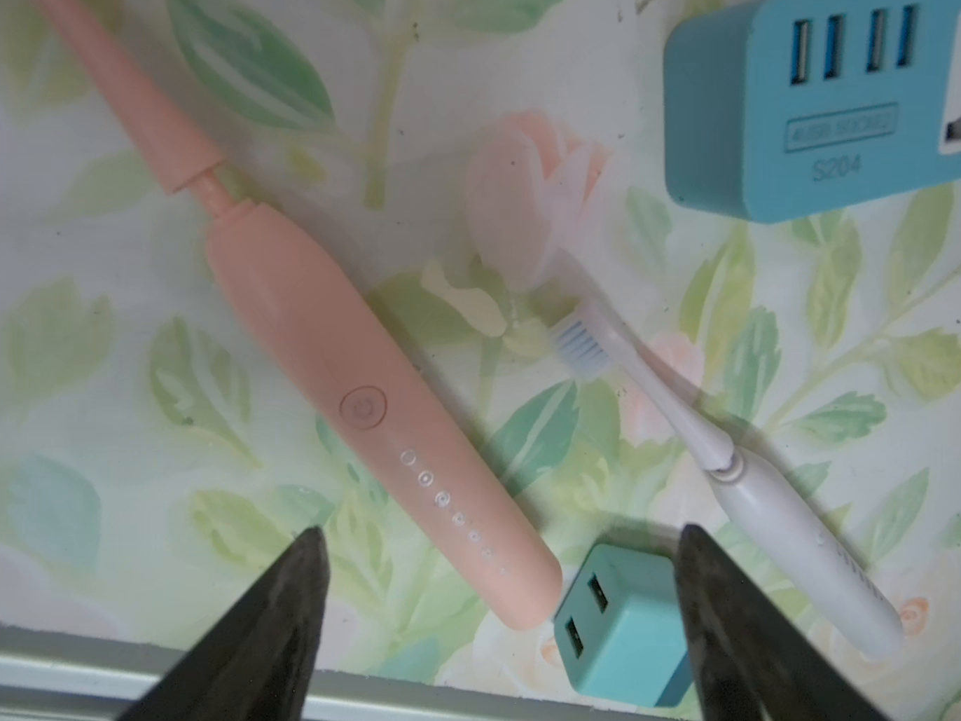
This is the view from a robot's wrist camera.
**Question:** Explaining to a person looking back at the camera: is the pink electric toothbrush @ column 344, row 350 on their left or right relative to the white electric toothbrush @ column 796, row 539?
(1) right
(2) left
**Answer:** (1)

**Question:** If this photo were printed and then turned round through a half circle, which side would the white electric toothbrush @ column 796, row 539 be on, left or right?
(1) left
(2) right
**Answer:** (1)

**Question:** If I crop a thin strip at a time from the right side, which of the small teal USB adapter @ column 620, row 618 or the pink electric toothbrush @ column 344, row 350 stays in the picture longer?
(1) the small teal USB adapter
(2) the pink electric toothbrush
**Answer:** (2)

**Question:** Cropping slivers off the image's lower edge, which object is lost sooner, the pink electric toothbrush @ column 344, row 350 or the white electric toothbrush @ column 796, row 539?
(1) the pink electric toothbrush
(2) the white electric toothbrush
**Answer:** (2)

